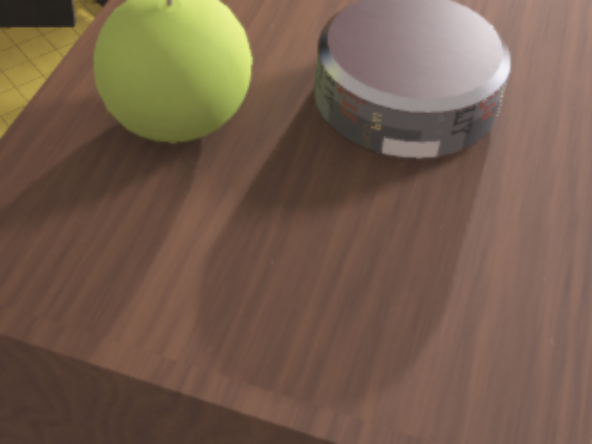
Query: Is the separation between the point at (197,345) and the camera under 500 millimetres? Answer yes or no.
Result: Yes
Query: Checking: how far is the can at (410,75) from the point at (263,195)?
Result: 81 millimetres
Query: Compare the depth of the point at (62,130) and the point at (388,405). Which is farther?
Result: The point at (62,130)
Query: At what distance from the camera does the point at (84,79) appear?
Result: 453 millimetres
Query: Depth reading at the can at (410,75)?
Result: 410 millimetres
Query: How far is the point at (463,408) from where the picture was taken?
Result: 343 millimetres
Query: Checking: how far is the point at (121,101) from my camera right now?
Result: 391 millimetres
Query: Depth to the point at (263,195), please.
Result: 407 millimetres
